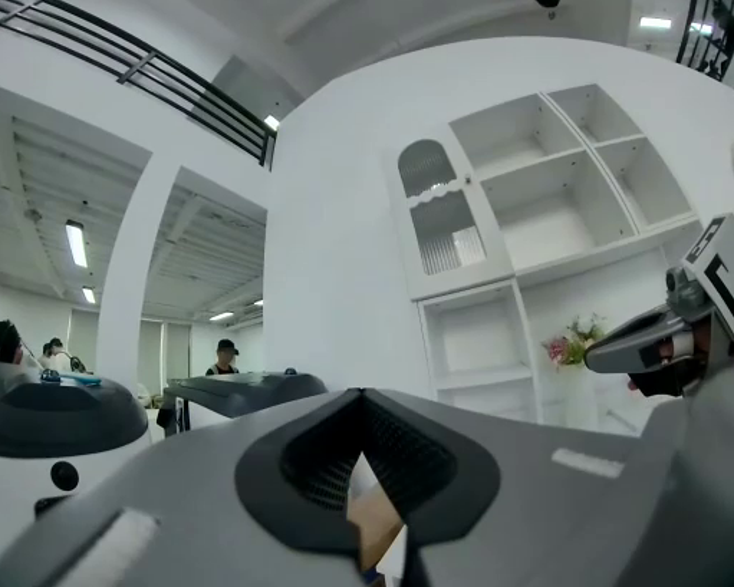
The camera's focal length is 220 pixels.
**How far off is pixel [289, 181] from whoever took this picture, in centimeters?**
153.9 centimeters

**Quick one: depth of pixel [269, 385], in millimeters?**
603 millimeters

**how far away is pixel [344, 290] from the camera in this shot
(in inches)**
42.2 inches

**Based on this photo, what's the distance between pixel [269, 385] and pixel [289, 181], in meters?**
1.533 meters

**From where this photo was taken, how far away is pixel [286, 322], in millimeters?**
1268 millimeters

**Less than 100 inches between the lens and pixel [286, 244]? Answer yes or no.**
yes

